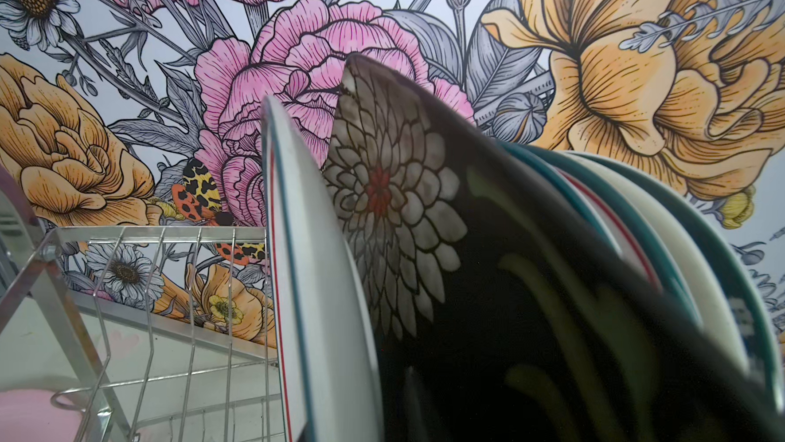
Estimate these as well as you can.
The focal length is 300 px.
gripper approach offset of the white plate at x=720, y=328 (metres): 0.010
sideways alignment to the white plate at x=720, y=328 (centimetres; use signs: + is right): +11.6
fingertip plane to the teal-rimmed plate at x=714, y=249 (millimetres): 31
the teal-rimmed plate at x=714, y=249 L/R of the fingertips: right
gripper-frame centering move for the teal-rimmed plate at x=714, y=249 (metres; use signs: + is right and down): [+0.128, -0.028]
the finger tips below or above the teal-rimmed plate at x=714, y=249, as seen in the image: below
